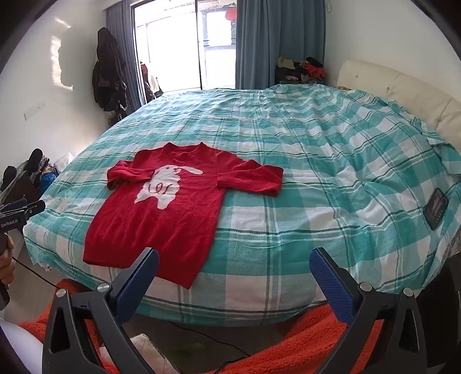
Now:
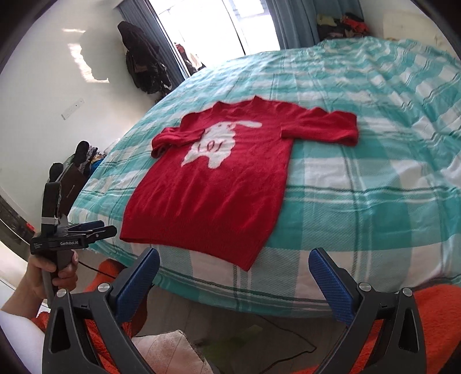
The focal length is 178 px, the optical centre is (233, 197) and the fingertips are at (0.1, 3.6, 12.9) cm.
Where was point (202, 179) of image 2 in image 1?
[153, 218]
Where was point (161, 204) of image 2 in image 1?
[118, 235]
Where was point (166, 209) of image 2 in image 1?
[123, 239]
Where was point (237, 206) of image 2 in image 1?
[180, 242]
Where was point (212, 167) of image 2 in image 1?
[160, 207]
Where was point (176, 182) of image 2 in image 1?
[131, 217]
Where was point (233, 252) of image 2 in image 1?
[177, 275]
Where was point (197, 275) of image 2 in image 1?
[149, 293]
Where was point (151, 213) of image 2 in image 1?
[110, 241]
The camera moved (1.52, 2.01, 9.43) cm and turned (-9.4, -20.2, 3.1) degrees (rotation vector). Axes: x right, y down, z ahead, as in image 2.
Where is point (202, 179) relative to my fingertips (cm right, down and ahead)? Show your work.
In image 1: (153, 218)
Lens distortion: too large to triangulate
Depth by eye ≈ 31.9 cm
Right of the camera = (x − centre x) × depth ÷ focal length = (202 − 233) × 31.9 ÷ 178 = -5.6 cm
Down from the camera = (y − centre y) × depth ÷ focal length = (179 − 197) × 31.9 ÷ 178 = -3.2 cm
From the fingertips = (right, down, depth) − fingertips = (-5.6, -3.2, 31.9) − (0.1, 3.6, 12.9) = (-5.7, -6.8, 19.0) cm
Between the fingers? no
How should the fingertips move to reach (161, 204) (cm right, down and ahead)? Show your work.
In image 1: (118, 235)
Lens distortion: too large to triangulate
Depth by eye ≈ 31.8 cm
Right of the camera ≈ -13.6 cm
Down from the camera ≈ 1.4 cm
From the fingertips = (right, down, depth) − fingertips = (-13.6, 1.4, 31.8) − (0.1, 3.6, 12.9) = (-13.7, -2.2, 18.9) cm
Between the fingers? no
